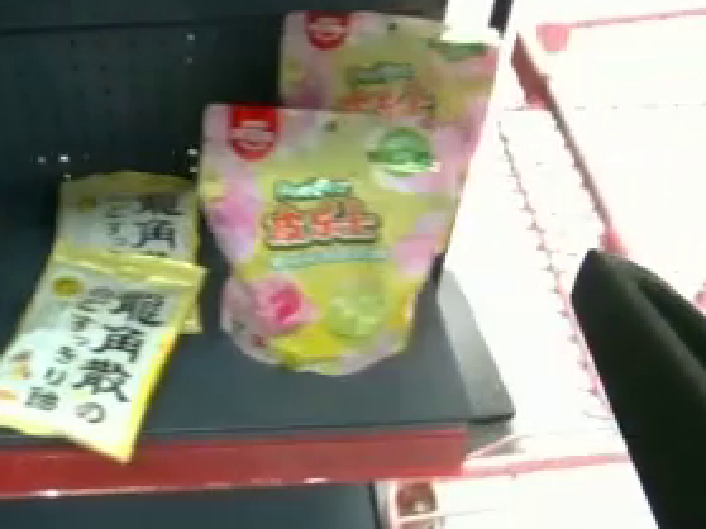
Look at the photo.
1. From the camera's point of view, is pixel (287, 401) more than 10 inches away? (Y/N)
Y.
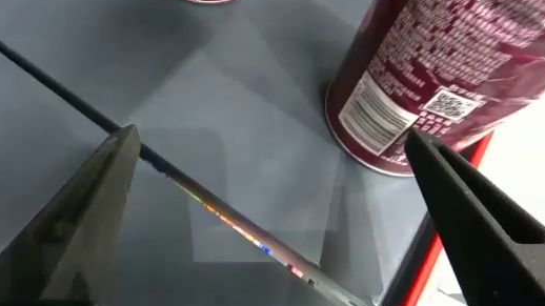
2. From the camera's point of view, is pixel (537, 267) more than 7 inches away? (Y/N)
N.
